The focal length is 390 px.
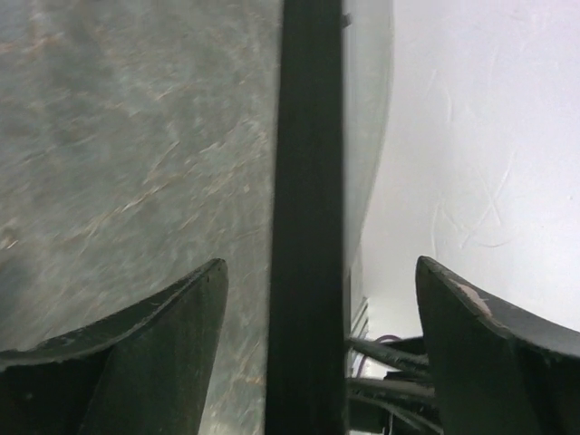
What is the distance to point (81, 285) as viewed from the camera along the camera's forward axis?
15.7 centimetres

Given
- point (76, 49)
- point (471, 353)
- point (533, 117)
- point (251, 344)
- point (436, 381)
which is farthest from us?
point (533, 117)

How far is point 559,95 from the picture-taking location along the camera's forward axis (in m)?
0.626

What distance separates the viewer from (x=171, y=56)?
20.9 cm

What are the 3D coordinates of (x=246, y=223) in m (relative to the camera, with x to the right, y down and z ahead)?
(-0.031, 0.004, 0.286)

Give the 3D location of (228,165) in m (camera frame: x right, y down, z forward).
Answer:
(-0.040, -0.034, 0.264)

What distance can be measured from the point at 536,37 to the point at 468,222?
33.7cm

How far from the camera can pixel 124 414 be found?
73 mm

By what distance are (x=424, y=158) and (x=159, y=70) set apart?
0.603 metres

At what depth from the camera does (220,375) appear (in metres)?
0.252

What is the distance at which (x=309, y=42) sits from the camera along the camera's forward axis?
99 millimetres

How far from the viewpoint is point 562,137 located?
0.629 metres

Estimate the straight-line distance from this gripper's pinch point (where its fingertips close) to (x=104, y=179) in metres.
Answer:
0.096

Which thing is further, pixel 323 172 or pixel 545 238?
pixel 545 238

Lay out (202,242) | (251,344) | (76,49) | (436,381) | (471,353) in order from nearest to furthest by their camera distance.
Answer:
(471,353)
(436,381)
(76,49)
(202,242)
(251,344)

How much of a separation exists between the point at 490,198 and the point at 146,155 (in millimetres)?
652

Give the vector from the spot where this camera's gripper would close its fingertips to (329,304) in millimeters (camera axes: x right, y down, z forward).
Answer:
(-3, 0, -63)

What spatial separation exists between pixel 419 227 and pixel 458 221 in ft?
0.237

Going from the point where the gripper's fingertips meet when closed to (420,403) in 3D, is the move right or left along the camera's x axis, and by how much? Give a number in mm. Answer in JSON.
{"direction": "right", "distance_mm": 48}

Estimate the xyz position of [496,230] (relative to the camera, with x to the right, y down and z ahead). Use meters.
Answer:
(0.376, 0.024, 0.682)

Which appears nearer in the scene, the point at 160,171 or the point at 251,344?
the point at 160,171

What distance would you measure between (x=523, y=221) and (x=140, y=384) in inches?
28.99

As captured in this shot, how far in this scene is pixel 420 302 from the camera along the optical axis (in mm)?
133

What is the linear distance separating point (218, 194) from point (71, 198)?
0.106 meters

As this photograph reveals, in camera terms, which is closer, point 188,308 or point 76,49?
point 188,308

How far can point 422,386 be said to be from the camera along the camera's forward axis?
0.176 meters

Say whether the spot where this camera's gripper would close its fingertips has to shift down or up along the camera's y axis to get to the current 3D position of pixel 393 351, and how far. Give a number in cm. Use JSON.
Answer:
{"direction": "down", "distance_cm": 4.7}
